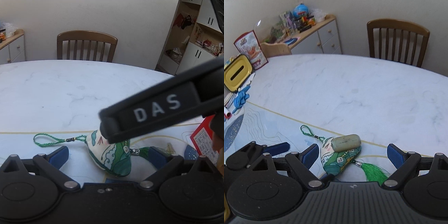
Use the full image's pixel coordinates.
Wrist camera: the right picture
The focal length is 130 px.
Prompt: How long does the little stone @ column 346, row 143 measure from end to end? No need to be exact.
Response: 2 inches

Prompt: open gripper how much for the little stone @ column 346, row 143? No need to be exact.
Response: 1 inch

